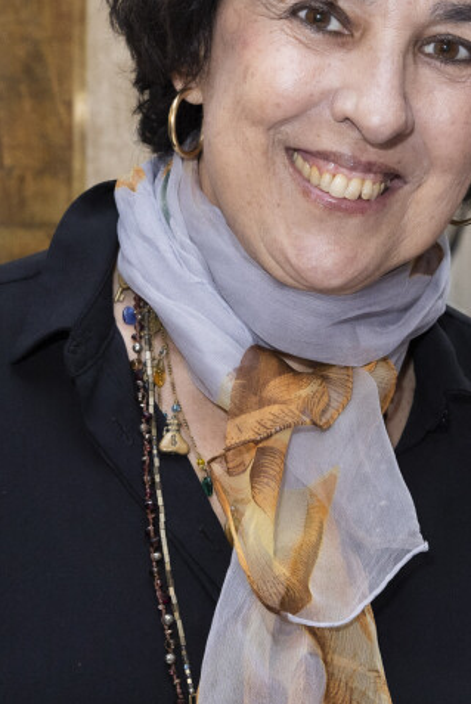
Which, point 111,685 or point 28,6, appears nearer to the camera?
point 111,685

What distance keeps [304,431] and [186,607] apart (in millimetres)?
225

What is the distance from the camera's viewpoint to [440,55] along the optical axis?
1.34 m

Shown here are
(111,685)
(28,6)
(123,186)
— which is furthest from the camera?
(28,6)

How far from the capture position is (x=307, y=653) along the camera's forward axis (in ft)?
4.37

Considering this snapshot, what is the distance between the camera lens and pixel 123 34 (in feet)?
5.33

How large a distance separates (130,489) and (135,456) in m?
0.03

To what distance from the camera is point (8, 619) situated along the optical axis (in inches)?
50.1

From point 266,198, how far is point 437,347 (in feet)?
1.06

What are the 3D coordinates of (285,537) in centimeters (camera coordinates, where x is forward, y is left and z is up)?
(136, -5, -18)

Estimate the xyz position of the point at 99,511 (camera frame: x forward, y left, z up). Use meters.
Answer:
(1.32, 0.13, -0.15)

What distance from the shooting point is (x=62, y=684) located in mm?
1253

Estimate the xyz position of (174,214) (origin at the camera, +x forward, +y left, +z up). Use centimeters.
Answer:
(147, 6, 14)

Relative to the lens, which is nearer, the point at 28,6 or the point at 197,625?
the point at 197,625

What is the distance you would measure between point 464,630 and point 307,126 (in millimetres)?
537

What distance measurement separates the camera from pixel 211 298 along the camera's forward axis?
4.61 ft

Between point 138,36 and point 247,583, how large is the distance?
63 centimetres

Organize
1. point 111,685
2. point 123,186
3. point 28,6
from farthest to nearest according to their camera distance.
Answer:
1. point 28,6
2. point 123,186
3. point 111,685

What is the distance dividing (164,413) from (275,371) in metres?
0.12

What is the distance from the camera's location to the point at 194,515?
52.9 inches

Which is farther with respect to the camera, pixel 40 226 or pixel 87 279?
pixel 40 226

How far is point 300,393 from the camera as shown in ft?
4.64

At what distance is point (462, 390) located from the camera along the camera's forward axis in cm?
151
